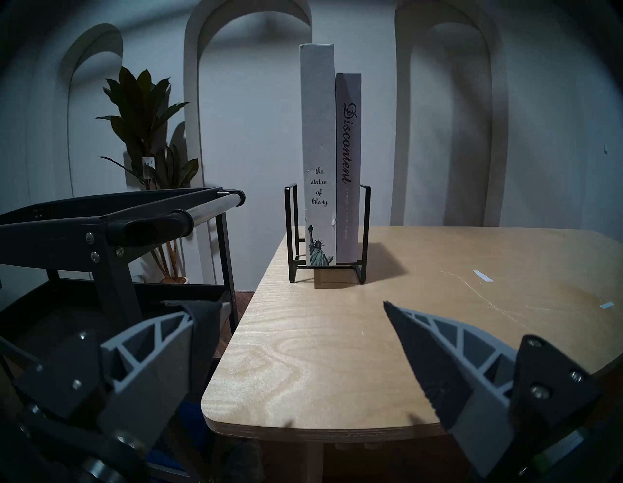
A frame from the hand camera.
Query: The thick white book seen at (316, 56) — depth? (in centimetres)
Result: ~24.6 centimetres
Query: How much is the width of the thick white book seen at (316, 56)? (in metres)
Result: ~0.039 metres
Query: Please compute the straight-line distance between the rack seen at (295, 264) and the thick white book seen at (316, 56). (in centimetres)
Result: ~27.5 centimetres
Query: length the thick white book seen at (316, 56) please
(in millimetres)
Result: ~268 millimetres
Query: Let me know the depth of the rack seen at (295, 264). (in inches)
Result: ~14.4 inches
